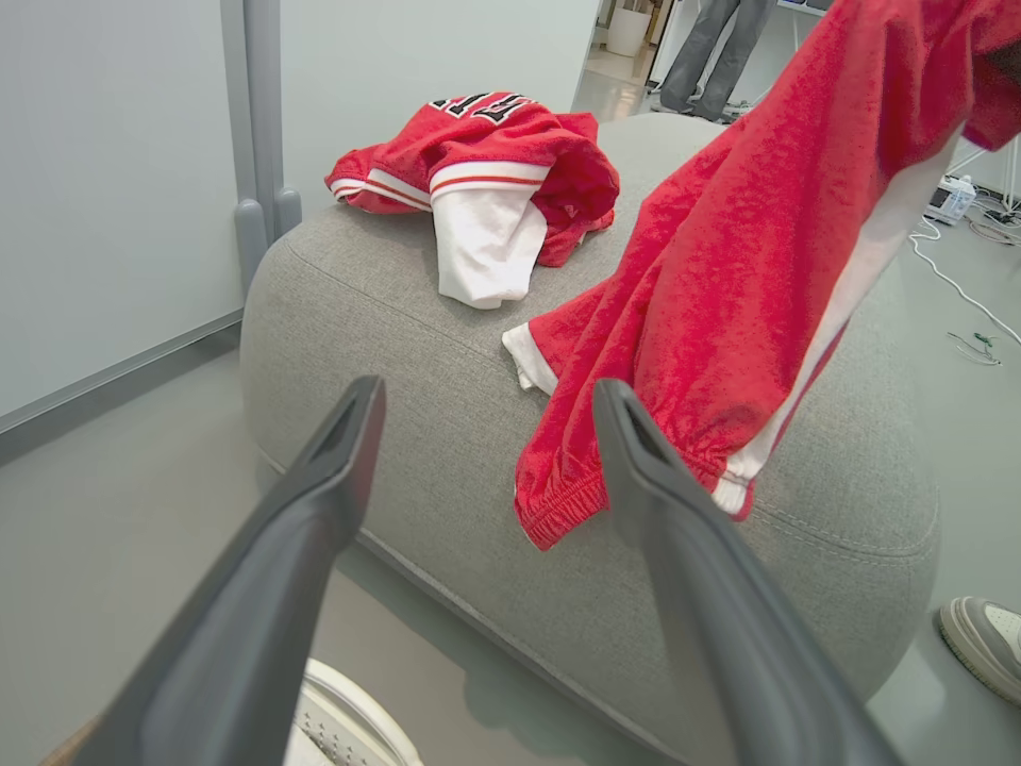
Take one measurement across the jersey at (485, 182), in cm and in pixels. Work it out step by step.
Actual size ≈ 15.2 cm
Opposite edges: (422, 106), (555, 265)
Size in the image = √((555 - 422)² + (265 - 106)²) = 207 px
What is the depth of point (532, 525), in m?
0.286
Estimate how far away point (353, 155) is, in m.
0.447
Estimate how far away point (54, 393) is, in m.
0.569
